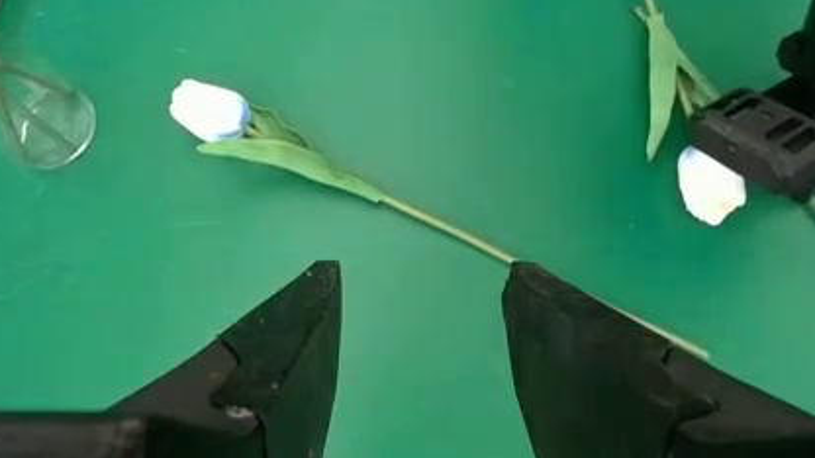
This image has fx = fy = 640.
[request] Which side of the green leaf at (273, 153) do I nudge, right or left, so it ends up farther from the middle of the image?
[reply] right
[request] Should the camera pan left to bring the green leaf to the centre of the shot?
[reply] yes
